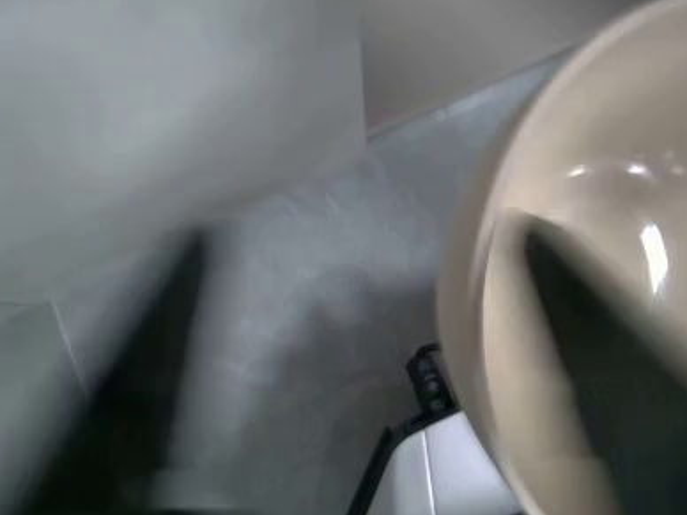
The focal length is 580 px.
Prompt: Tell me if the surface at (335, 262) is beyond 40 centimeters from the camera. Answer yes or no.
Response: yes

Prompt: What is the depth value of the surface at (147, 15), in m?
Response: About 0.261 meters.

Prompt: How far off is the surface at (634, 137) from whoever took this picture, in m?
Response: Maybe 0.169 meters.

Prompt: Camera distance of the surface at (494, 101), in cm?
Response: I'd estimate 70.8 centimeters.

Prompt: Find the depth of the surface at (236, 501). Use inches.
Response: The camera is 27.6 inches from the surface at (236, 501).

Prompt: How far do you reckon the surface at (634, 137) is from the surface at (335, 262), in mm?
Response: The distance is about 533 millimeters.

